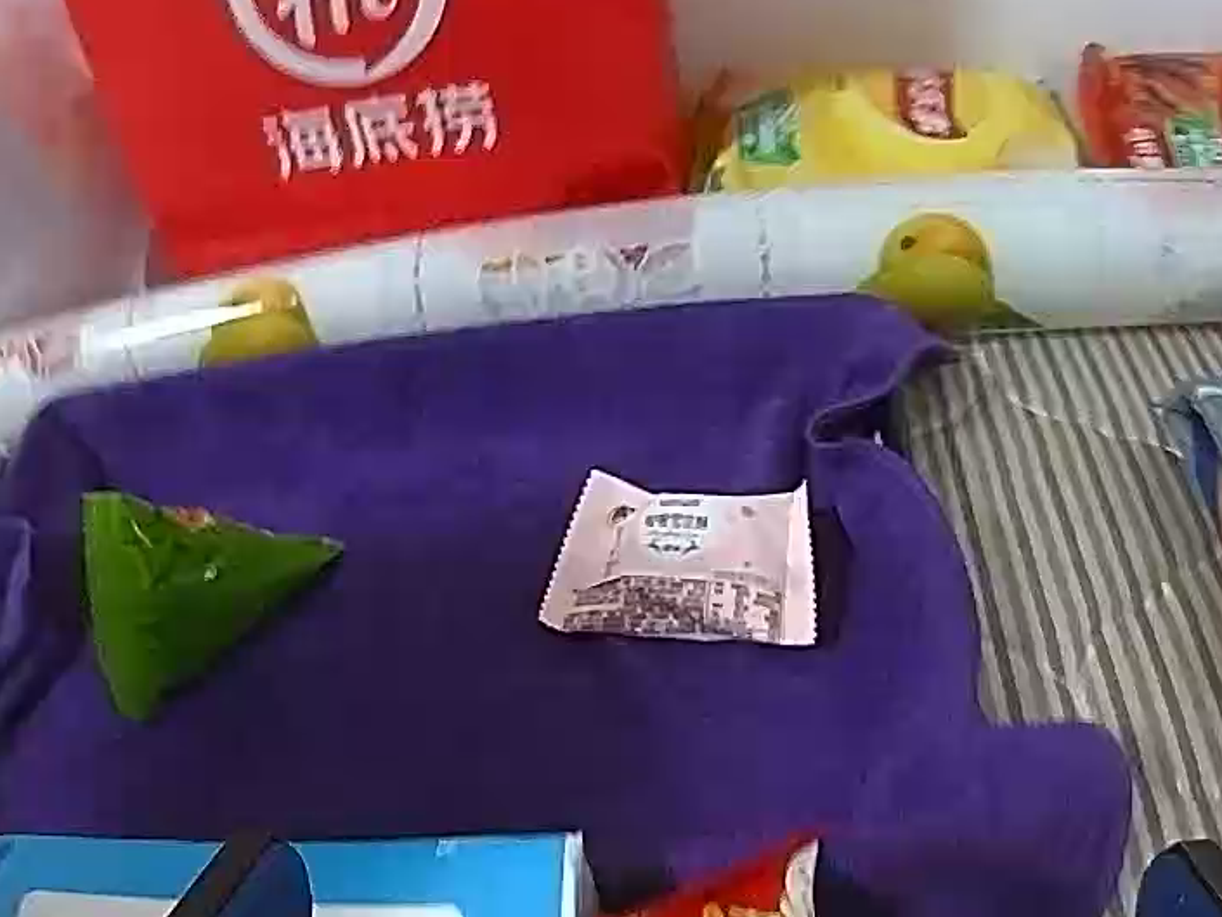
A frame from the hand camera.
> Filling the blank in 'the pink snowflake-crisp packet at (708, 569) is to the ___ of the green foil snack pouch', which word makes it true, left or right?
right
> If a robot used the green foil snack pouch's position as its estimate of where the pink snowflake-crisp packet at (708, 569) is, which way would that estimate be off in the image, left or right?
left
